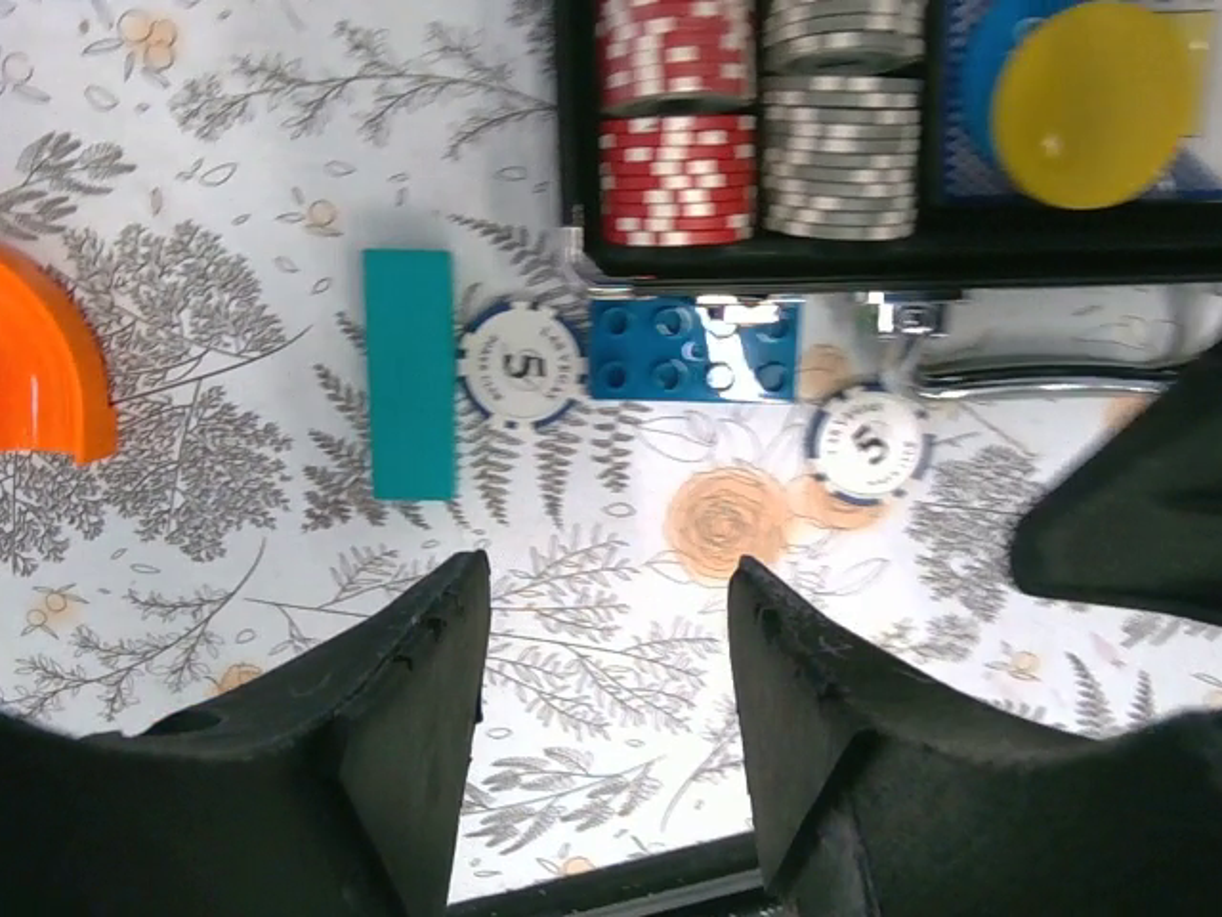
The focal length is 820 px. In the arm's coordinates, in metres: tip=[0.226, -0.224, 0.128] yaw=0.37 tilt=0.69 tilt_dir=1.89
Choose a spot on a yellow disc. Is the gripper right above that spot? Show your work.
Yellow disc: at (1091, 100)
Where the gripper would land: (593, 457)
Error right in the image ≈ 0.126 m
Error up in the image ≈ 0.099 m
Image right, in the arm's axes = (cos(yaw), sin(yaw)) = (cos(0.37), sin(0.37)) = (0.932, 0.362)
Image up, in the arm's axes = (-sin(yaw), cos(yaw)) = (-0.362, 0.932)
Move = error right × image right + error up × image up = 0.126 × (0.932, 0.362) + 0.099 × (-0.362, 0.932) = (0.082, 0.138) m
Target = tip + move = (0.226, -0.224) + (0.082, 0.138) = (0.308, -0.086) m
Length of the move = √(0.082² + 0.138²) = 0.161 m
Lined up (within 0.02 m)? 0.161 ≥ 0.02, so no
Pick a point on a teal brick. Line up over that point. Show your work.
Teal brick: at (411, 373)
Where the gripper would land: (593, 457)
Error right in the image ≈ -0.055 m
Error up in the image ≈ 0.028 m
Image right, in the arm's axes = (cos(yaw), sin(yaw)) = (cos(0.37), sin(0.37)) = (0.932, 0.362)
Image up, in the arm's axes = (-sin(yaw), cos(yaw)) = (-0.362, 0.932)
Move = error right × image right + error up × image up = -0.055 × (0.932, 0.362) + 0.028 × (-0.362, 0.932) = (-0.061, 0.006) m
Target = tip + move = (0.226, -0.224) + (-0.061, 0.006) = (0.165, -0.218) m
Length of the move = √((-0.061)² + 0.006²) = 0.061 m
Lined up before moving (within 0.02 m)? 0.061 ≥ 0.02, so no
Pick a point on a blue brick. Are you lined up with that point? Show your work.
Blue brick: at (694, 350)
Where the gripper would land: (593, 457)
Error right in the image ≈ 0.030 m
Error up in the image ≈ 0.035 m
Image right, in the arm's axes = (cos(yaw), sin(yaw)) = (cos(0.37), sin(0.37)) = (0.932, 0.362)
Image up, in the arm's axes = (-sin(yaw), cos(yaw)) = (-0.362, 0.932)
Move = error right × image right + error up × image up = 0.030 × (0.932, 0.362) + 0.035 × (-0.362, 0.932) = (0.015, 0.043) m
Target = tip + move = (0.226, -0.224) + (0.015, 0.043) = (0.241, -0.181) m
Length of the move = √(0.015² + 0.043²) = 0.046 m
Lined up (within 0.02 m)? 0.046 ≥ 0.02, so no
